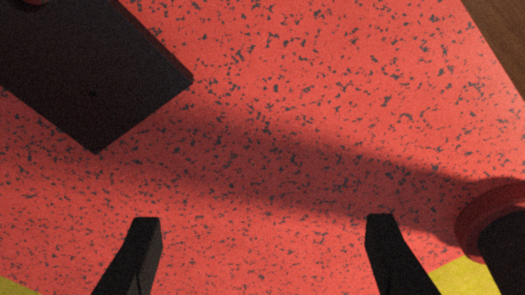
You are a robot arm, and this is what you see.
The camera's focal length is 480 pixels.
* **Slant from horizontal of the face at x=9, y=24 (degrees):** 0°
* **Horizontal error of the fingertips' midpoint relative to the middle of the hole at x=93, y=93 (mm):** 106mm
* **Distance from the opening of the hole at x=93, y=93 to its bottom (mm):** 3mm
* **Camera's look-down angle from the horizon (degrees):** 51°
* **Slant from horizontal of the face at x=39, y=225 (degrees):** 0°
